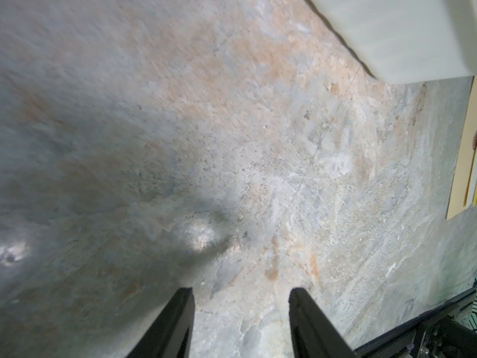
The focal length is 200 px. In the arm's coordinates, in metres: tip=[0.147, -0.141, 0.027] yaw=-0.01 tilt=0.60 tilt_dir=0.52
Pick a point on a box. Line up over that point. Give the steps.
Box: at (407, 37)
Going straight down, the gripper lands at: (222, 271)
Offset right in the image: about 0.091 m
Offset up in the image: about 0.117 m
Image right, in the arm's axes = (cos(yaw), sin(yaw)) = (cos(-0.01), sin(-0.01)) = (1.000, -0.010)
Image up, in the arm's axes = (-sin(yaw), cos(yaw)) = (0.010, 1.000)
Move = offset right * image right + offset up * image up = 0.091 * (1.000, -0.010) + 0.117 * (0.010, 1.000) = (0.092, 0.116) m
Target = tip + move = (0.147, -0.141) + (0.092, 0.116) = (0.239, -0.025) m
Length of the move = sqrt(0.092^2 + 0.116^2) = 0.148 m
Lined up already (within 0.02 m)? 0.148 >= 0.02, so no
